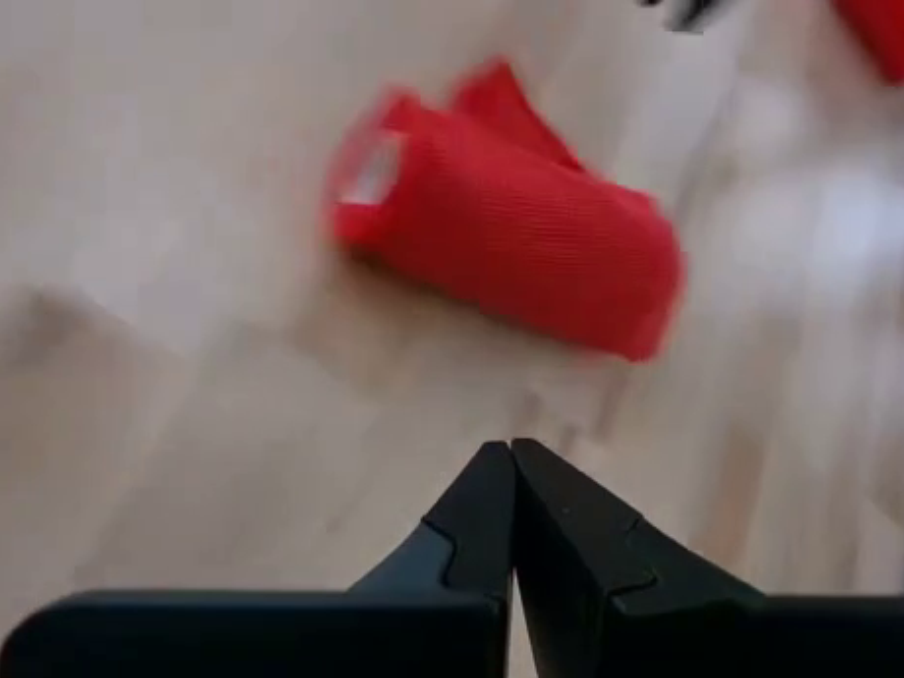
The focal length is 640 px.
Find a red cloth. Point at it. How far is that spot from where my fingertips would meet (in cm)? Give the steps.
Where the fingertips would meet: pixel (515, 471), depth ≈ 11.0 cm
Red cloth: pixel (545, 244), depth ≈ 19.0 cm
Ahead = object depth - fingertip depth = 19.0 - 11.0 = 8.0 cm
Right of the fingertips ≈ 1.6 cm
Down from the fingertips ≈ -5.3 cm
Straight-line distance = sqrt(ahead^2 + right^2 + down^2) = sqrt(8.0^2 + 1.6^2 + (-5.3)^2) = 9.7 cm
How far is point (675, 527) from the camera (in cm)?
24.5
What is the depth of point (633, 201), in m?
0.21
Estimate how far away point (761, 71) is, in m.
0.33
